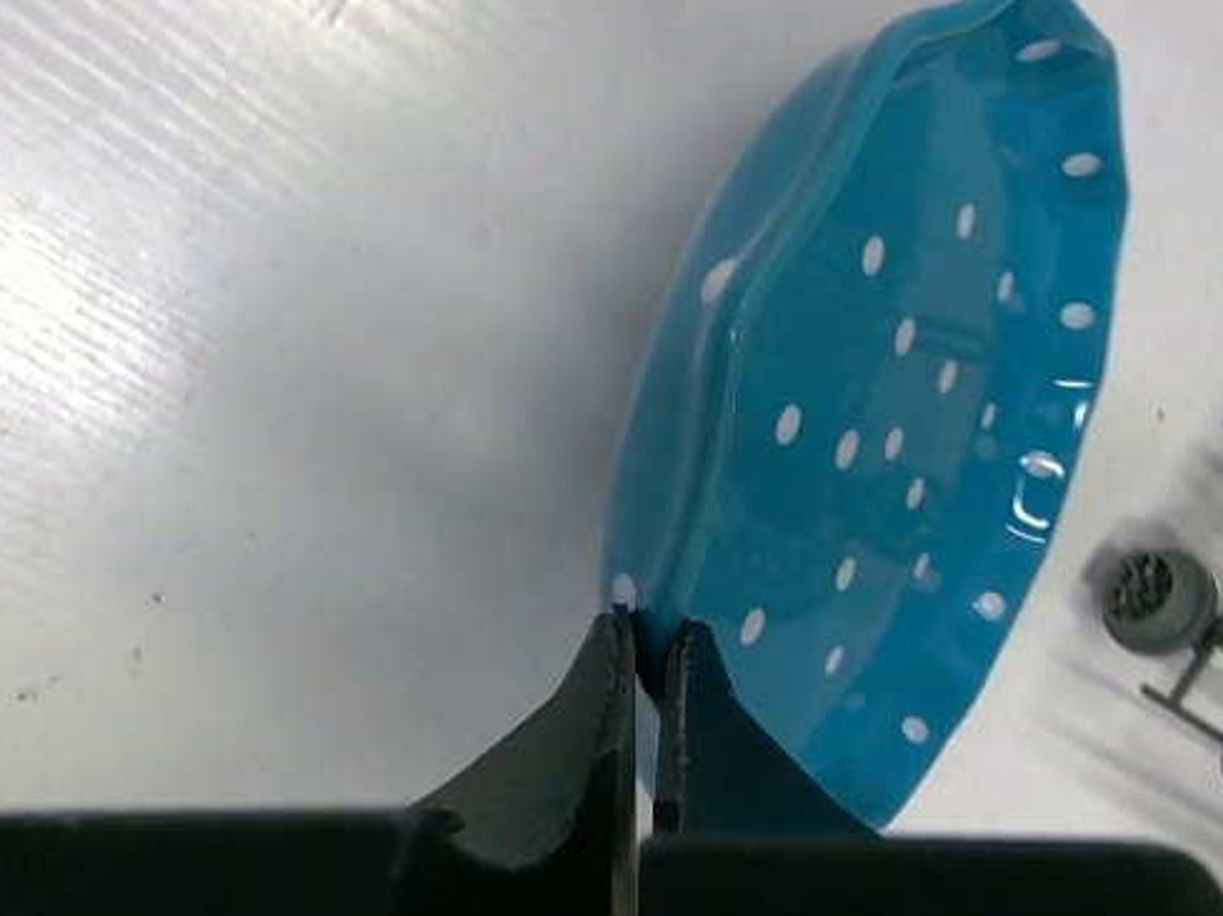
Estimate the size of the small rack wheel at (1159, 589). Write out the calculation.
True size ≈ 3.2 cm
Opposite edges: (1159, 551), (1159, 654)
Size in pixels = 654 − 551 = 103 px
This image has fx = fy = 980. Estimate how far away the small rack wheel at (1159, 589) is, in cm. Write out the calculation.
Depth = focal length × true size / size in pixels = 980 × 3.2 / 103 = 30.4 cm
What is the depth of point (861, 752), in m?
0.26
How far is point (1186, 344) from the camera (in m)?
0.31
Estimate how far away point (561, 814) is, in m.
0.08
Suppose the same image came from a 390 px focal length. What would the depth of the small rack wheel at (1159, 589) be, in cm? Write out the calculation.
Depth = focal length × true size / size in pixels = 390 × 3.2 / 103 = 12.1 cm
